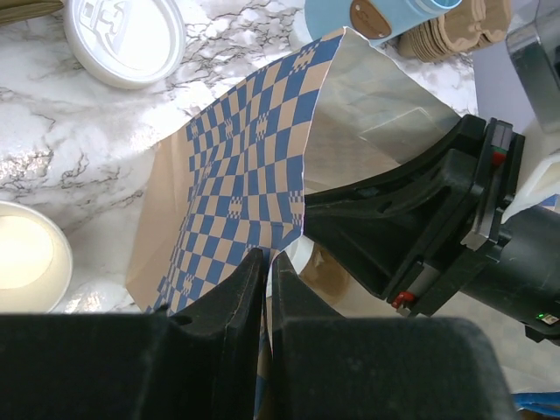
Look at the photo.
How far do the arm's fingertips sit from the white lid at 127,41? About 10.1 inches.
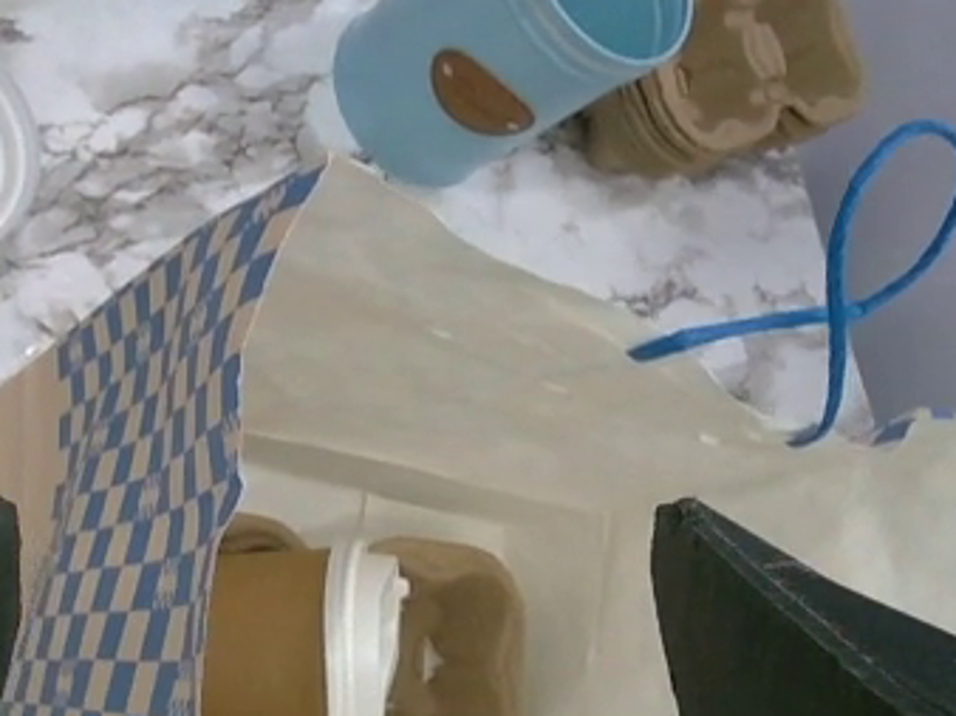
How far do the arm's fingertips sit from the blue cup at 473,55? About 15.9 inches.
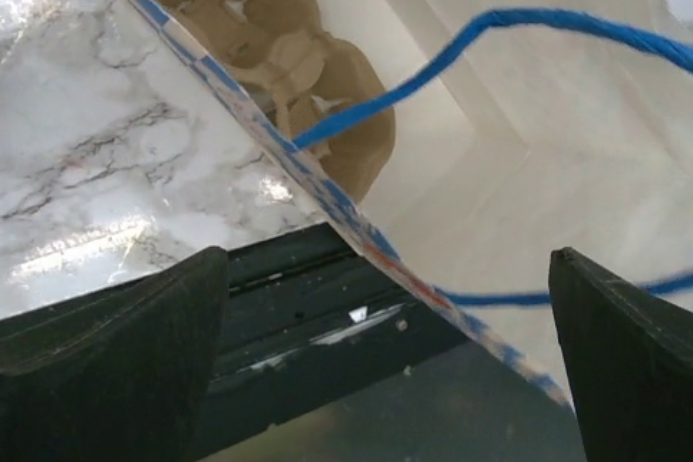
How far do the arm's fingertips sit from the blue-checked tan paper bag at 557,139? About 11.0 inches.
